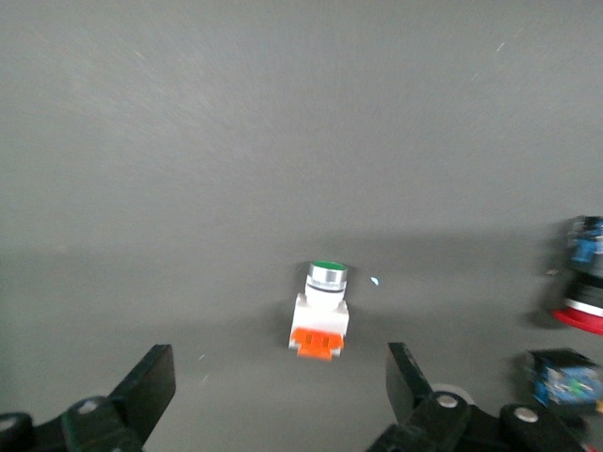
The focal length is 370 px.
white green-capped button pixel: 320,311
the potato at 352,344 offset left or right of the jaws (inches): Not in frame.
